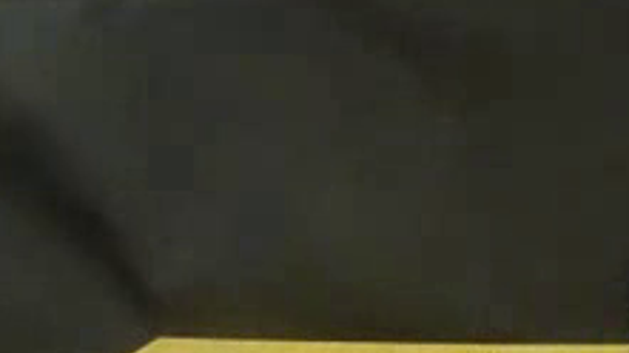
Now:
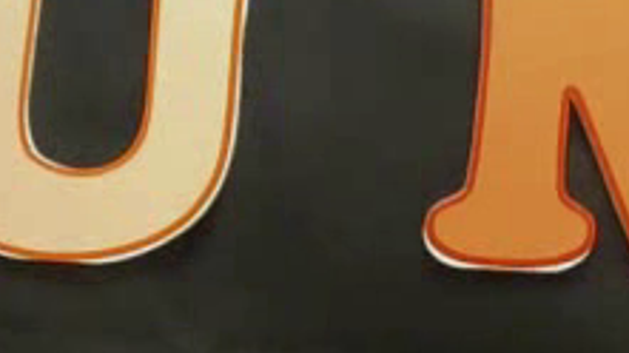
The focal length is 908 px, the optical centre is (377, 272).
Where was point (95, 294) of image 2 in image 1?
out of view
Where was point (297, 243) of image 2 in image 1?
out of view
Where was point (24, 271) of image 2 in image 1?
out of view
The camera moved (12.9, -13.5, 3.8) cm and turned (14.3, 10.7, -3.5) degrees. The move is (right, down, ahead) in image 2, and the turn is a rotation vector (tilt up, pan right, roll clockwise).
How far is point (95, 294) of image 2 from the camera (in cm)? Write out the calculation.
Same point in image 1: out of view, so can't triangulate
Depth by eye ≈ 63.5 cm
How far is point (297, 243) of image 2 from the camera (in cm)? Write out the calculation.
Same point in image 1: out of view, so can't triangulate
Depth by eye ≈ 62.3 cm
